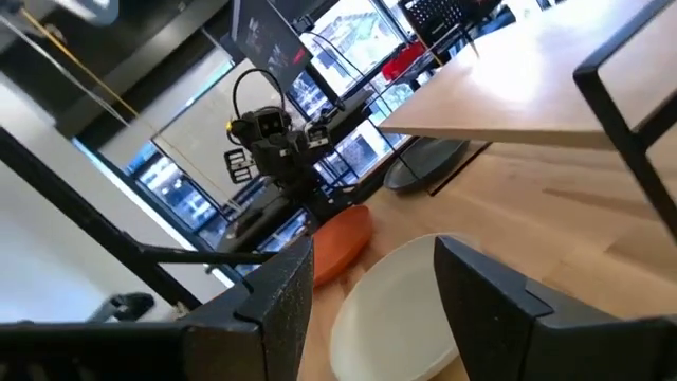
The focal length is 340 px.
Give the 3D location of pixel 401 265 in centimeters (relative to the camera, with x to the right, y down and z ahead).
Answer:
(7.4, 9.8, 46.1)

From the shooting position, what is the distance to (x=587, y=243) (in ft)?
0.964

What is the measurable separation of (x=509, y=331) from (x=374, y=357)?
332 millimetres

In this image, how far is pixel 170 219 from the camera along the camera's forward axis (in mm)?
3536

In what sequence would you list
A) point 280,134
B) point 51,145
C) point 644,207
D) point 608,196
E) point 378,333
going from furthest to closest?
point 51,145 → point 280,134 → point 378,333 → point 608,196 → point 644,207

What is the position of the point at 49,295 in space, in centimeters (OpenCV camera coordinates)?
(-195.6, 68.2, 223.0)

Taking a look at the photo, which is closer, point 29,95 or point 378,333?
point 378,333

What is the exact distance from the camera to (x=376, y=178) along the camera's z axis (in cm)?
80.6

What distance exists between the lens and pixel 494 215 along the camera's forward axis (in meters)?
0.413

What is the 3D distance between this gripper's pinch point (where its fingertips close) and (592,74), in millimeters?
109

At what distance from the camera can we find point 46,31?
3.125 metres

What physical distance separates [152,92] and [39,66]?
3.182 feet

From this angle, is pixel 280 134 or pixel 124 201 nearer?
pixel 280 134

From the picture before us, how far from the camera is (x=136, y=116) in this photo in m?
3.426

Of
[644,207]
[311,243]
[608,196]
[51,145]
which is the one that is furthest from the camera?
[51,145]

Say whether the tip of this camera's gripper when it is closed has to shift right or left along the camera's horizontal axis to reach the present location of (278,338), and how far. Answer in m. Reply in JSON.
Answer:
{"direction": "left", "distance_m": 0.023}

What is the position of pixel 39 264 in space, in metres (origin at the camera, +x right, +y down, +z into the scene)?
(-2.078, 0.488, 2.296)

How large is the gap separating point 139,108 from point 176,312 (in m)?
3.357

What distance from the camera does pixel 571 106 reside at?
18.3cm

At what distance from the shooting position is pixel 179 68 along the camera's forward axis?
11.261 ft

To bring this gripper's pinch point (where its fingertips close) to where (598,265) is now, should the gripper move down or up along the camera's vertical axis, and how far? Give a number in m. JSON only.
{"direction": "down", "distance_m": 0.040}

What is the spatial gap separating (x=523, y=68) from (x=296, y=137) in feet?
1.265

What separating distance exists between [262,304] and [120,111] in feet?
13.460

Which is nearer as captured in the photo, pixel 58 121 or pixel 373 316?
pixel 373 316

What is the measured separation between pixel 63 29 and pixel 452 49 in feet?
11.542

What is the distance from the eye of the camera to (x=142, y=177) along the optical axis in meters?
3.477

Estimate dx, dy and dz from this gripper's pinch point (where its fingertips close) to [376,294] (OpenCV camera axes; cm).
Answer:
(2.9, 11.7, 34.4)
